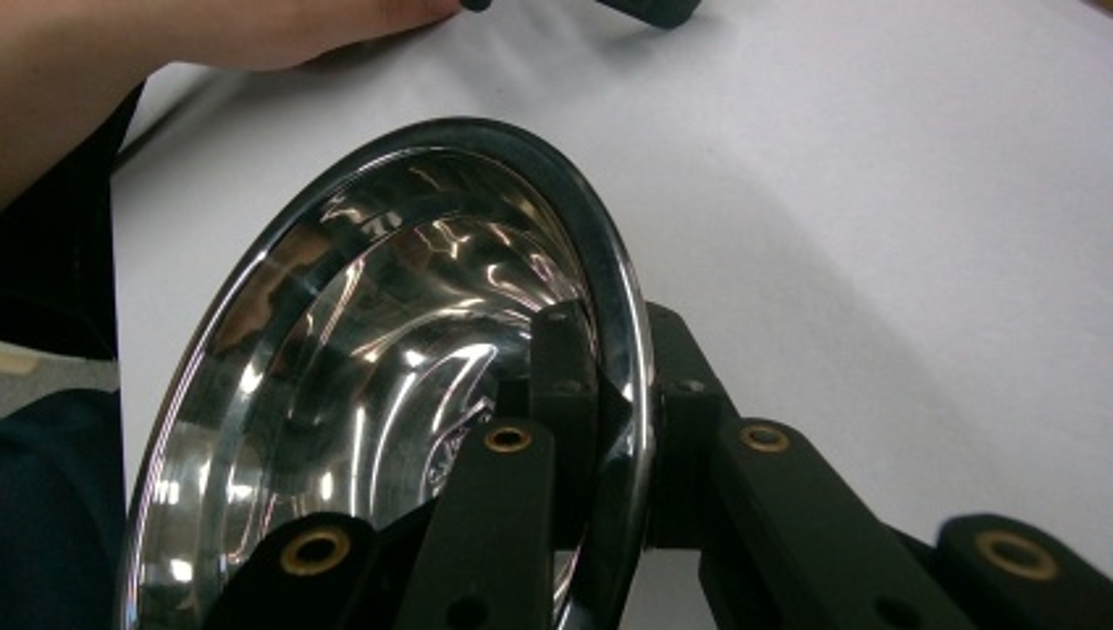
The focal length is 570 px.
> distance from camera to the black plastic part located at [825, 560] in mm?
It's about 60mm away.
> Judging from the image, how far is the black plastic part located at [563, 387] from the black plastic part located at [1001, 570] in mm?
Roughly 57mm.
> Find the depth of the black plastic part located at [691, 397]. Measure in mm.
87mm, roughly.
